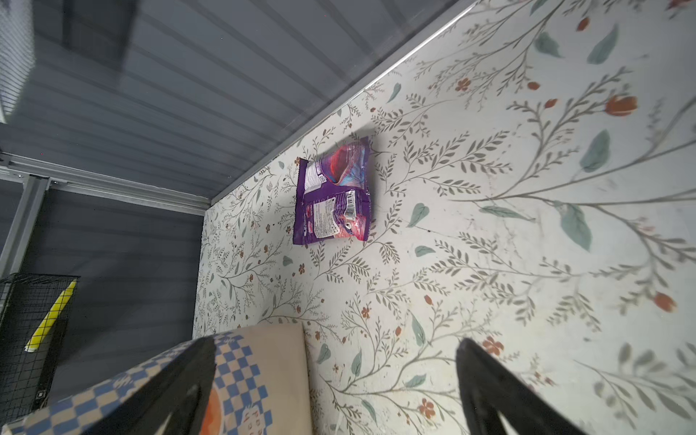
Please tell me the depth of the purple snack packet seen at x=332, y=203 as seen from the camera. (Unit: mm)
approximately 333 mm

